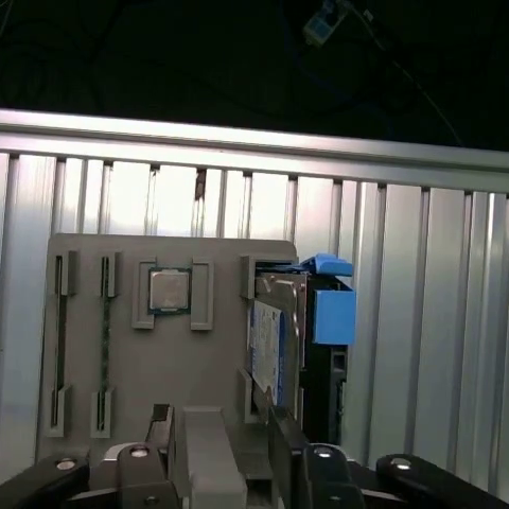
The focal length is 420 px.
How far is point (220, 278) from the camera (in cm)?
35.1
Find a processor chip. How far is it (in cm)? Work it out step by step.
Position in the image: (169, 290)
Endpoints: (169, 269), (169, 311)
Size in the image = 311 − 269 = 42 px
True size ≈ 3.4 cm
Distance from the camera = focal length × true size / size in the image = 420 × 3.4 / 42 = 34.0 cm
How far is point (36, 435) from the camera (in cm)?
35.2
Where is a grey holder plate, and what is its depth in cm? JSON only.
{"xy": [99, 351], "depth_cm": 34.6}
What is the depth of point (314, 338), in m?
0.202
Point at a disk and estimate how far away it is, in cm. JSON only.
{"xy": [268, 341], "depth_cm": 27.1}
